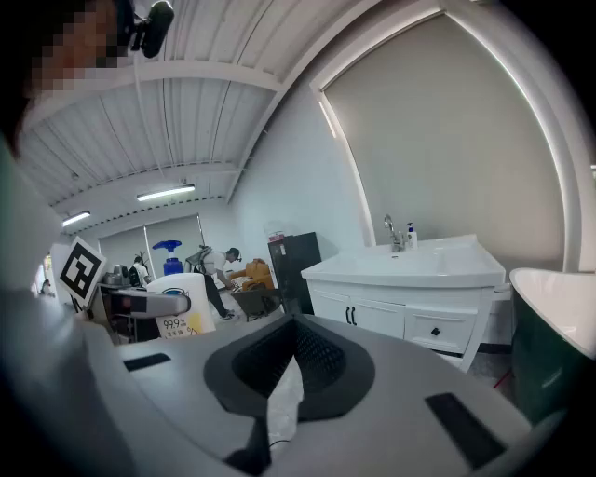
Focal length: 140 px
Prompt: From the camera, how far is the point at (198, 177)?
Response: It's about 2.43 m away.

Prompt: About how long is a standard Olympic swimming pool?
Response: An Olympic swimming pool is 50 metres long.

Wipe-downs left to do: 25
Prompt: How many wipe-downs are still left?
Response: 25 wipe-downs

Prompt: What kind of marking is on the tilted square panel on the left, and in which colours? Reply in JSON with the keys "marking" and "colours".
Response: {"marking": "blocky square marker pattern", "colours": ["black", "white"]}

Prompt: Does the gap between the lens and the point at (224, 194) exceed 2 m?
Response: yes

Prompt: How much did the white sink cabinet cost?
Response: Can't tell from the photo

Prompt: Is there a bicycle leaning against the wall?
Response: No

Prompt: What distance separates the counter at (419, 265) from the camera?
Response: 0.51 m, roughly.

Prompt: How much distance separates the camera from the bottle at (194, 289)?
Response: 0.17 m from the camera.

